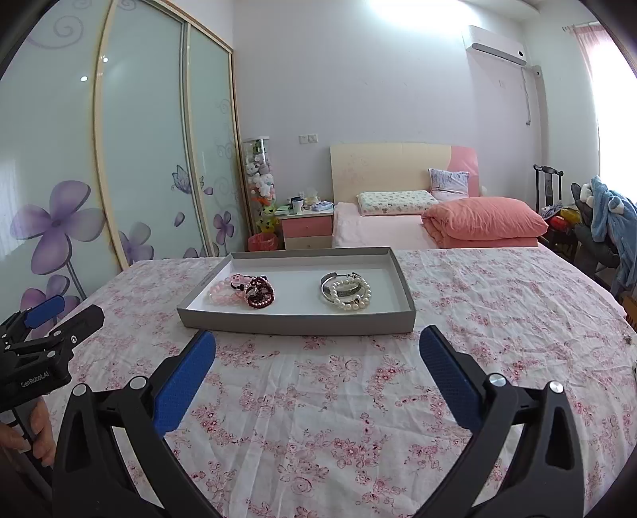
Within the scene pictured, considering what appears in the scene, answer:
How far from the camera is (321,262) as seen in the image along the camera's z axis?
474mm

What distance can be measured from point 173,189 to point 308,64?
1722 millimetres

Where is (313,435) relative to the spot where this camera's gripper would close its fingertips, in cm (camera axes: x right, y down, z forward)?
(-0.5, 11.6, 4.3)

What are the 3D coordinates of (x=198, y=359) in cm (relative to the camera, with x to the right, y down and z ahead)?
(-5.1, 4.3, 8.9)

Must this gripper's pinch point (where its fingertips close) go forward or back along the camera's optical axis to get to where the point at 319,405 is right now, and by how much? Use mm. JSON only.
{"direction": "forward", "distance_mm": 73}

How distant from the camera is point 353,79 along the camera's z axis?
6.066 ft

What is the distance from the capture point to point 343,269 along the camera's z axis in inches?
17.78

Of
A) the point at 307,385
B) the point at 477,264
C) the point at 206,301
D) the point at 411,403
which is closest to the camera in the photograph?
the point at 411,403

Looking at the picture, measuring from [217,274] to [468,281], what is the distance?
1.491 feet

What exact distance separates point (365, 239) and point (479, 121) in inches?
76.50

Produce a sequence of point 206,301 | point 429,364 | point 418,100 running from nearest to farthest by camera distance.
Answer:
point 429,364 → point 206,301 → point 418,100

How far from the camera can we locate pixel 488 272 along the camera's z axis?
386 mm

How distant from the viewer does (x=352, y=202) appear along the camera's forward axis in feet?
7.340

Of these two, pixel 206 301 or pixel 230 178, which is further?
pixel 230 178

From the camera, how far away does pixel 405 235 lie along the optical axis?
143.6 cm

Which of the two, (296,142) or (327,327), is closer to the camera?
(327,327)

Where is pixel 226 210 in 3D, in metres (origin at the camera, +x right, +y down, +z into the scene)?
(-0.778, -0.404, 1.962)

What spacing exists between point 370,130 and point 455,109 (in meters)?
0.953

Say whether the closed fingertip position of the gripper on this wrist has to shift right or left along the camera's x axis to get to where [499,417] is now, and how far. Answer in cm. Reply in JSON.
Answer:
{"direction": "right", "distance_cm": 5.0}

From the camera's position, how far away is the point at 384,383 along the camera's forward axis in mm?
218

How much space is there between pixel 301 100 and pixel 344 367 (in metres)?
2.370

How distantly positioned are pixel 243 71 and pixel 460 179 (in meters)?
2.379

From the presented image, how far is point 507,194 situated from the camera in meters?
2.085

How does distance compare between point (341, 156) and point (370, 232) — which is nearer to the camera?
point (370, 232)

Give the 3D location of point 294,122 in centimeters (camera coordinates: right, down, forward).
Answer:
(-22.7, -128.5, 206.7)

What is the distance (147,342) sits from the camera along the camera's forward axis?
0.287 metres

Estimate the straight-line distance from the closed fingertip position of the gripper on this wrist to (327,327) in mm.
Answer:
163
